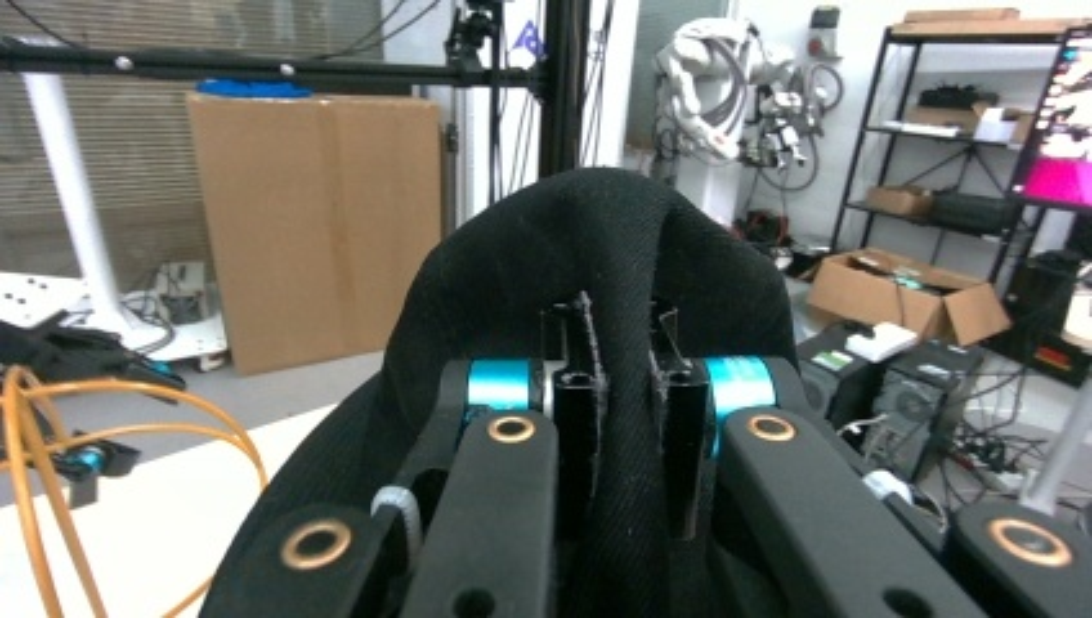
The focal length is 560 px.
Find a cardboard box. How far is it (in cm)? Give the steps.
Location: (310, 220)
Edge pixels: (312, 100), (352, 354)
Size in pixels = sqrt((352 - 312)**2 + (354 - 100)**2) = 257 px
Physical size ~ 88.5 cm
Depth = focal length * physical size / size in pixels = 560 * 88.5 / 257 = 192.8 cm
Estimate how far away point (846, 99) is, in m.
2.933
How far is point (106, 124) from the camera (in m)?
2.018
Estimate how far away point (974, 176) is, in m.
2.586
